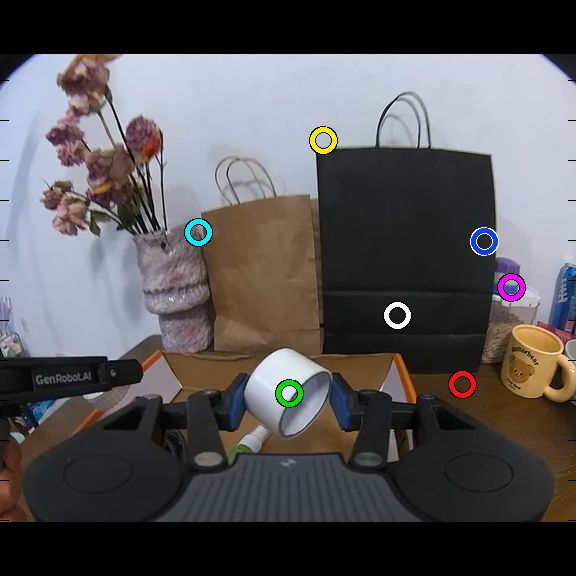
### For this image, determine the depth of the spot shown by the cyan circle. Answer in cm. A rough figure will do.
Approx. 48 cm.

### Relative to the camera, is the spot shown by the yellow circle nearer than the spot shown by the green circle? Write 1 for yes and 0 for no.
0

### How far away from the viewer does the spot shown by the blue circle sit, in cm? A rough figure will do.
Approx. 29 cm.

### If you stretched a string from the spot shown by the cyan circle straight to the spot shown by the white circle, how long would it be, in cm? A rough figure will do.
Approx. 37 cm.

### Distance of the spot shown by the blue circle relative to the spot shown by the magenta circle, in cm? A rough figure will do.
Approx. 9 cm.

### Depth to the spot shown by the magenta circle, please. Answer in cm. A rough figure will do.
Approx. 31 cm.

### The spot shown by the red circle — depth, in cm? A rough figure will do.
Approx. 32 cm.

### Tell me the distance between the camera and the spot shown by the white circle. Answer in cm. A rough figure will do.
Approx. 36 cm.

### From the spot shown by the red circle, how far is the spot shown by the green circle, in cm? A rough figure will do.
Approx. 34 cm.

